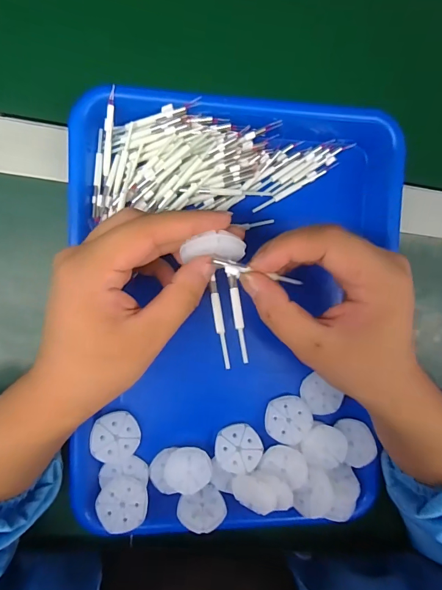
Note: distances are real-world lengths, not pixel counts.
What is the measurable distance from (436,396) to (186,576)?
0.23 m

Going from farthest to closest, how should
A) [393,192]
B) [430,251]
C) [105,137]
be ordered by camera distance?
[430,251] → [393,192] → [105,137]

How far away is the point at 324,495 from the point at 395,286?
0.627 feet

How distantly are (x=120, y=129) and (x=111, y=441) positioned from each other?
0.778 ft

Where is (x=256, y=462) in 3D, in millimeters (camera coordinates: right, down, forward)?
(29, 136, 312)

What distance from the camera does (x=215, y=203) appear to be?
30.0cm

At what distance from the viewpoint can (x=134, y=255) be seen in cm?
20.4

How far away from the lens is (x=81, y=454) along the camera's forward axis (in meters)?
0.29

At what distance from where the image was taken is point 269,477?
0.988ft

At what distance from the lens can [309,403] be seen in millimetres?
324

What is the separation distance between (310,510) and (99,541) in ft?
0.59

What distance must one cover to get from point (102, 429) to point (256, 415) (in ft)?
0.42

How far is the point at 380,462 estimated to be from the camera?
314mm

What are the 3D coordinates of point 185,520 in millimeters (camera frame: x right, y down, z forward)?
(-27, 174, 297)

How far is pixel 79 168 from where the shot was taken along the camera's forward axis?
0.886ft

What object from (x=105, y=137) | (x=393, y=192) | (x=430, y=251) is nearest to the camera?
(x=105, y=137)

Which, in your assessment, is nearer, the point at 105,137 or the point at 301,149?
the point at 105,137

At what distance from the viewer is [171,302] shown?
21.8 cm

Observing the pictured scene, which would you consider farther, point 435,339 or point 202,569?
point 435,339

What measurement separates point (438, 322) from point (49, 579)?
0.38 meters

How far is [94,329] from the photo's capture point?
20.3cm

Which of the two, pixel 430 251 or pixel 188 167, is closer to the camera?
pixel 188 167

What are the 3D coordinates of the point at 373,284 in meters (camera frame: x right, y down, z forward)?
(0.084, -0.006, 0.211)
